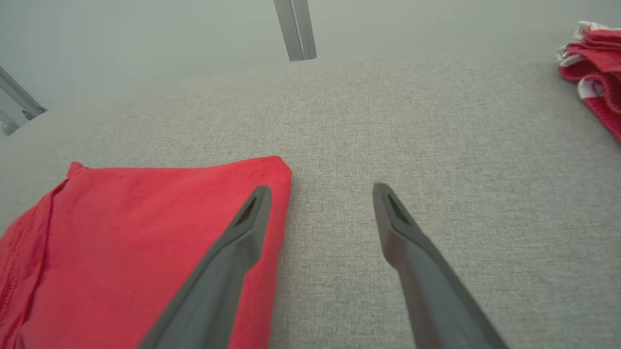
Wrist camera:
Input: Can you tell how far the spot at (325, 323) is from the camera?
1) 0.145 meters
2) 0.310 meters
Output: 1
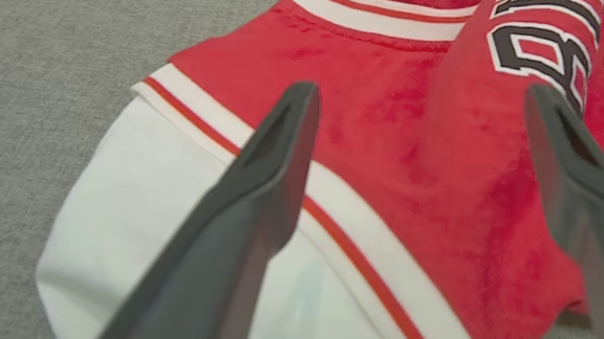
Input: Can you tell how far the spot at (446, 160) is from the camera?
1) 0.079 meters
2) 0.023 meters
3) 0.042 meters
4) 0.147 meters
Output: 4
